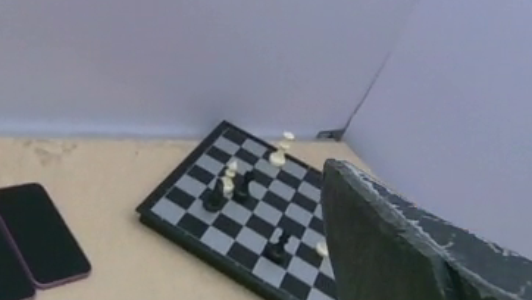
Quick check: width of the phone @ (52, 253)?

63 mm

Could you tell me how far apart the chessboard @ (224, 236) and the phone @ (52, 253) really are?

220 mm

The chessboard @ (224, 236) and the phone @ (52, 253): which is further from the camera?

the chessboard

